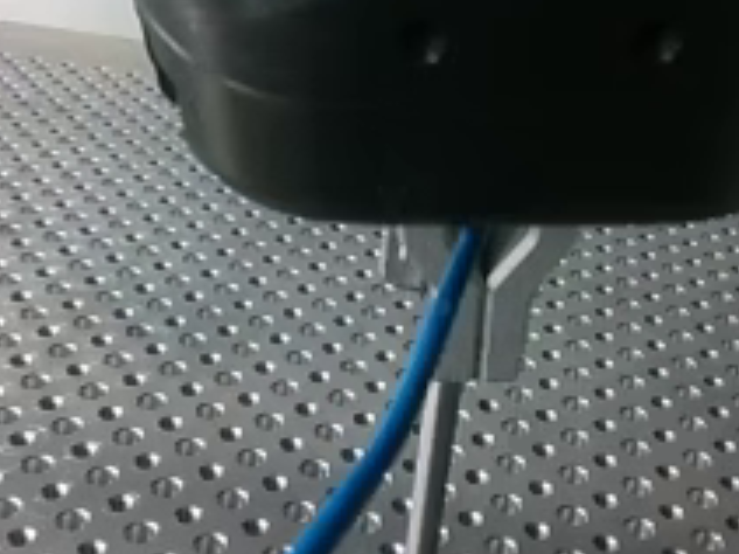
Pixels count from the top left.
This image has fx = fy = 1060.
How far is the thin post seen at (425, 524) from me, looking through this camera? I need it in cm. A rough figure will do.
roughly 25 cm
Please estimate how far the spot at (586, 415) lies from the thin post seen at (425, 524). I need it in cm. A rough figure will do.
roughly 13 cm
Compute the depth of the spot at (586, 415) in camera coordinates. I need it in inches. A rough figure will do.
roughly 14 in
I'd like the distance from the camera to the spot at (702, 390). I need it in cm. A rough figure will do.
roughly 38 cm
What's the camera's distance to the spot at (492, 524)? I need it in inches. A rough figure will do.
roughly 12 in
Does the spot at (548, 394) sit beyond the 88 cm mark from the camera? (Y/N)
N
